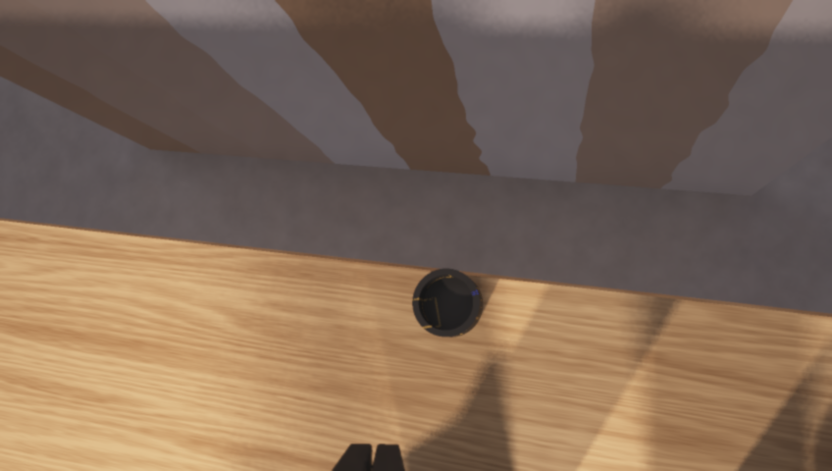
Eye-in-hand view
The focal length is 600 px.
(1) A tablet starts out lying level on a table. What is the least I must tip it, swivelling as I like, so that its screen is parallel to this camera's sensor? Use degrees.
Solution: 16 deg
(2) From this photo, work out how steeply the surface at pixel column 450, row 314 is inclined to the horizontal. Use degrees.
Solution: 0 deg
